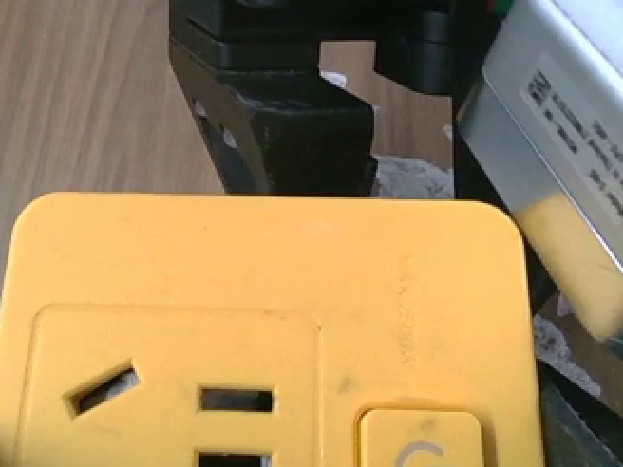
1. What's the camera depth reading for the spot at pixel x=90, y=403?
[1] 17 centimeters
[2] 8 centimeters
[2] 8 centimeters
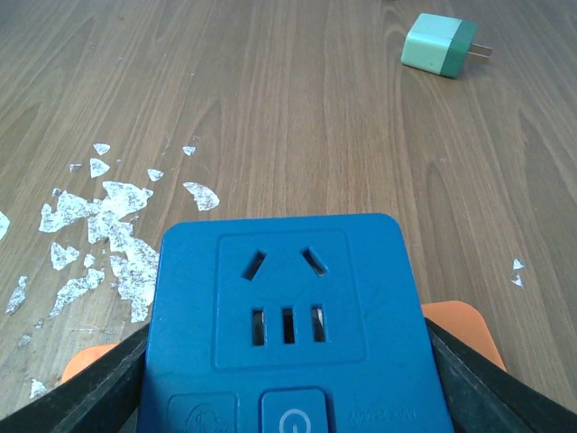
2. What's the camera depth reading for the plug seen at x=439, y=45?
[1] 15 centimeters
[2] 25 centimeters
[2] 25 centimeters
